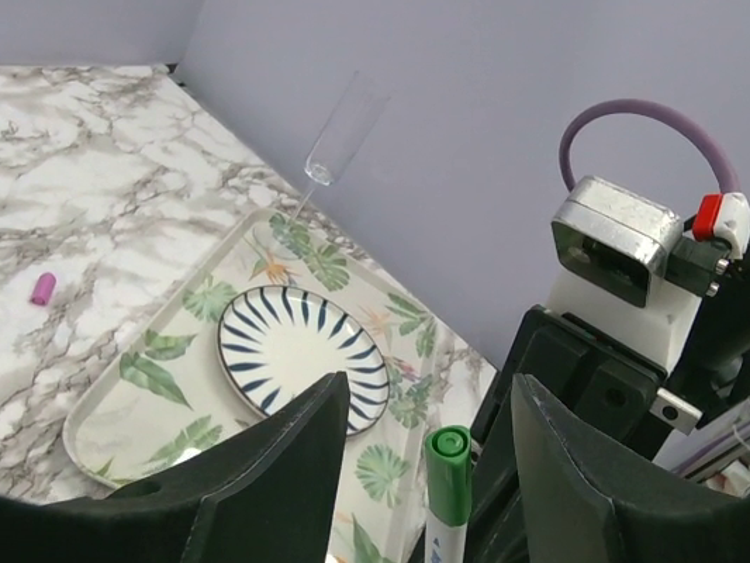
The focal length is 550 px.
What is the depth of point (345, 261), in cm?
79.6
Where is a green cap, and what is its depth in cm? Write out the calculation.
Position in the image: (446, 446)
Edges: (428, 476), (470, 476)
Span in the image = 470 - 428 = 42 px
Real span ≈ 1.1 cm
Depth = focal length × real span / span in the image = 550 × 1.1 / 42 = 14.4 cm
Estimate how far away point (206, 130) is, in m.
0.81
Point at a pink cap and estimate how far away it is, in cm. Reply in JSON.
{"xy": [44, 287], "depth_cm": 47.9}
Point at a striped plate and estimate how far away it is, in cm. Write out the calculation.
Position in the image: (284, 337)
Edges: (219, 336), (387, 376)
Span in the image = √((387 - 219)² + (376 - 336)²) = 173 px
Real span ≈ 19.8 cm
Depth = focal length × real span / span in the image = 550 × 19.8 / 173 = 62.9 cm
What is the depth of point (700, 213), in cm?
20.0
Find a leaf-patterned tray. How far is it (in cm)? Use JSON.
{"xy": [162, 404], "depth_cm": 48.1}
